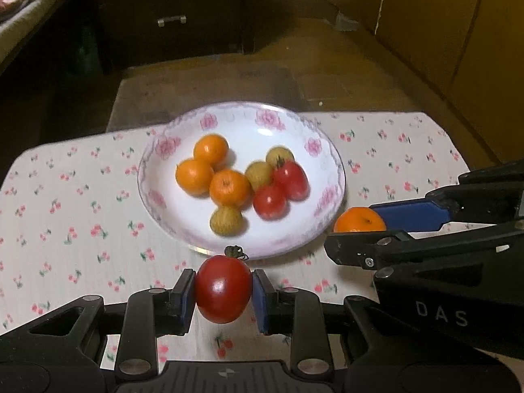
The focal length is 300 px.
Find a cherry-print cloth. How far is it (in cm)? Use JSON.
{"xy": [70, 229], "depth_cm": 26.6}
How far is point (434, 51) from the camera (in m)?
0.630
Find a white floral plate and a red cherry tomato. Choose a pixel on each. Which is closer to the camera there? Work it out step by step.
White floral plate: pixel (252, 127), depth ≈ 32.0 cm
Red cherry tomato: pixel (223, 281), depth ≈ 14.1 cm
Depths: 14.1 < 32.0
Closer to the camera: red cherry tomato
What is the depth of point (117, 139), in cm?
33.2
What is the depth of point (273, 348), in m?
0.203
